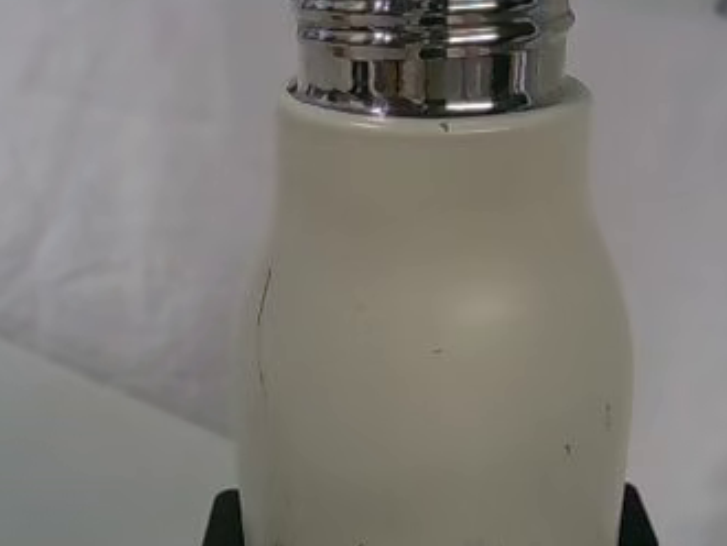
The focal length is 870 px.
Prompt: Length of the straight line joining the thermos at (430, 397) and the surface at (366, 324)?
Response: I'd say 1.4 cm.

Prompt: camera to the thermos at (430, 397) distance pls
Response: Its depth is about 12.3 cm.

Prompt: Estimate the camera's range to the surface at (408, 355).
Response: Maybe 12.3 cm.

